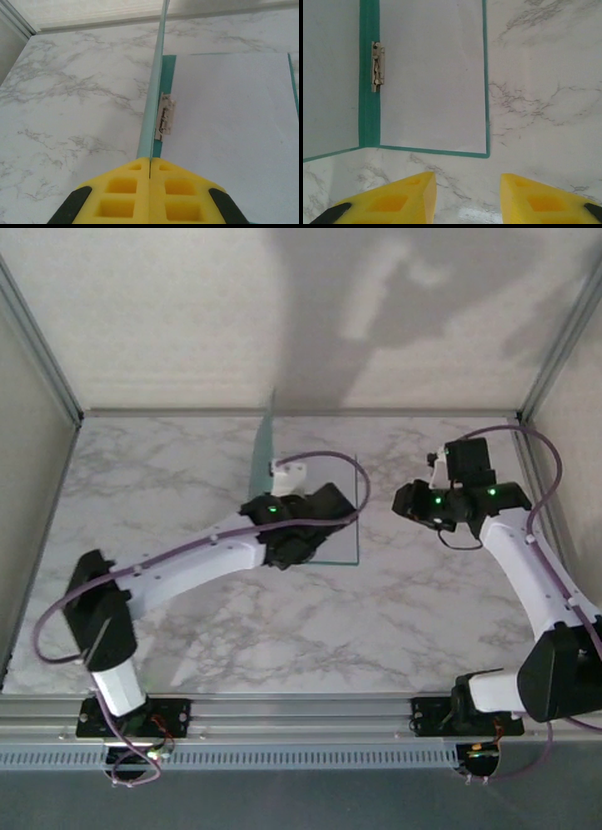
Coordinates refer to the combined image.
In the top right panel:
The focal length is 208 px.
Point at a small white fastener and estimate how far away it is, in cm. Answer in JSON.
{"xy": [377, 67], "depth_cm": 38.3}
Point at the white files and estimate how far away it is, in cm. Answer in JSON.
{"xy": [432, 64], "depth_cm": 32.7}
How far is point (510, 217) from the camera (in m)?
0.074
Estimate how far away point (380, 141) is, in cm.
38.4
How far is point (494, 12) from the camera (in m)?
0.281
